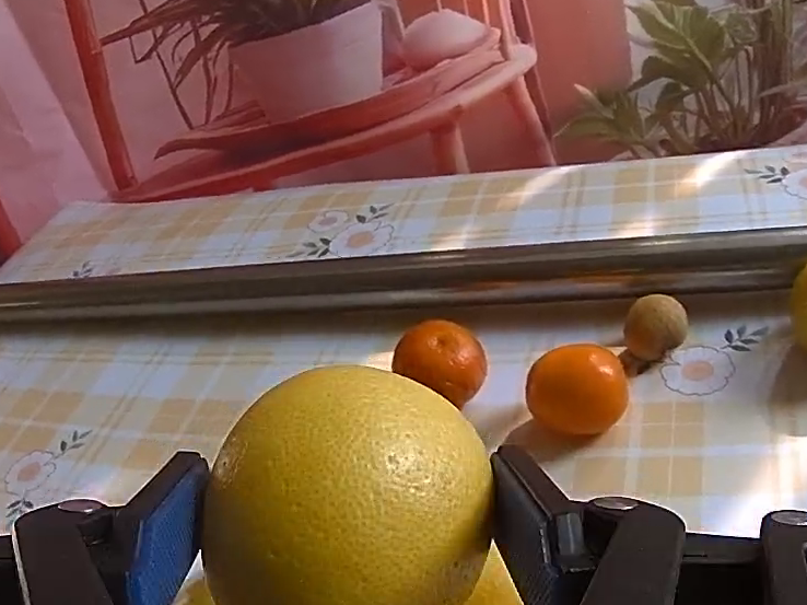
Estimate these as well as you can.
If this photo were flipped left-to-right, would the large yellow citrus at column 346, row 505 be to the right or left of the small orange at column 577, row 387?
right

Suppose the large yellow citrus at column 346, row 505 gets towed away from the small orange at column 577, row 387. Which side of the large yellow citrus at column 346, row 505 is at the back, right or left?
right

